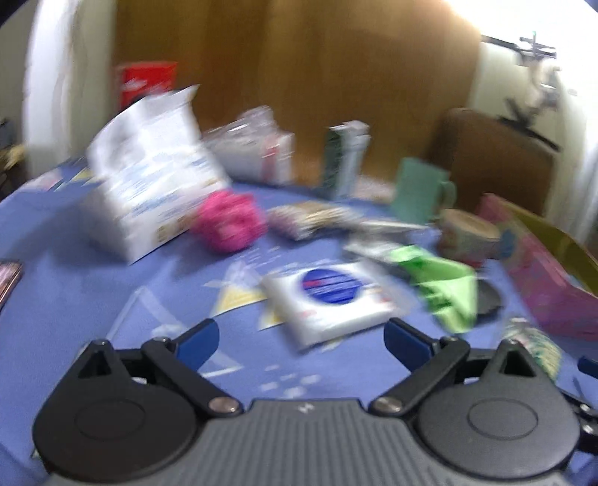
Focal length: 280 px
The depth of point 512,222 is 34 centimetres.
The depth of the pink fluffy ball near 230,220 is 23 centimetres.
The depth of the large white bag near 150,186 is 22 centimetres.
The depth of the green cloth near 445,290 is 25 centimetres.
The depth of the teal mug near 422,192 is 42 centimetres.
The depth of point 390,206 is 47 centimetres.
